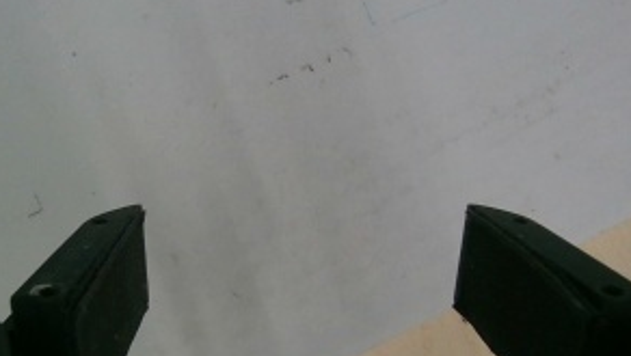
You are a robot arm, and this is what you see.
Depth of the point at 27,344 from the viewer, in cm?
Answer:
Estimated at 6.2 centimetres.
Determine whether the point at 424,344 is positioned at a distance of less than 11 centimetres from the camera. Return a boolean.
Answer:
false
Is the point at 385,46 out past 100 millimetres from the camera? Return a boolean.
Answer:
true
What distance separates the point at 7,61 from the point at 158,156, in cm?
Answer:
It comes to 6.4 centimetres.
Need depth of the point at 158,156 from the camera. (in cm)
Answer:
Close to 17.2 centimetres.
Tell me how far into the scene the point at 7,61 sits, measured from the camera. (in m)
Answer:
Its depth is about 0.160 metres.
